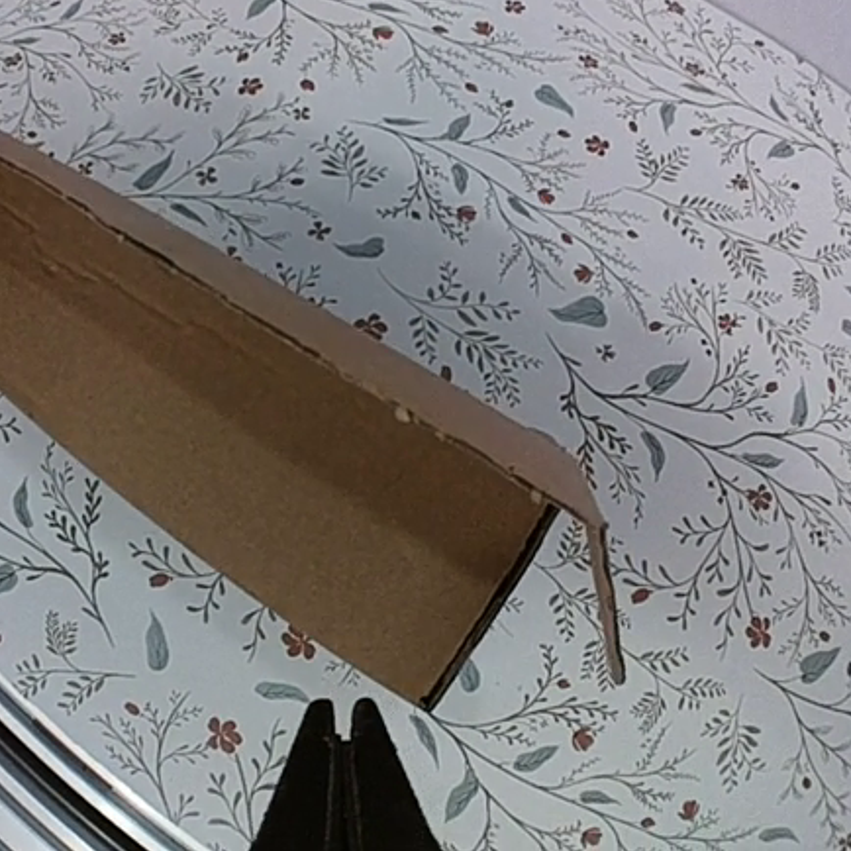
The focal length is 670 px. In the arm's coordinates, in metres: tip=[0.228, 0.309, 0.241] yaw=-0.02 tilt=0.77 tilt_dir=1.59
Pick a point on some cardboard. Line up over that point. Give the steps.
Cardboard: pixel (375, 502)
Going straight down, the gripper lands at: (361, 644)
Gap right in the picture ≈ 0.007 m
Gap up in the picture ≈ 0.042 m
Picture right, in the arm's axes = (cos(yaw), sin(yaw)) = (cos(-0.02), sin(-0.02)) = (1.000, -0.020)
Picture up, in the arm's axes = (-sin(yaw), cos(yaw)) = (0.020, 1.000)
Move = gap right × picture right + gap up × picture up = 0.007 × (1.000, -0.020) + 0.042 × (0.020, 1.000) = (0.008, 0.042) m
Goal = tip + move = (0.228, 0.309) + (0.008, 0.042) = (0.236, 0.351) m
Distance to move = √(0.008² + 0.042²) = 0.043 m
Already lined up (within 0.02 m)? 0.043 ≥ 0.02, so no
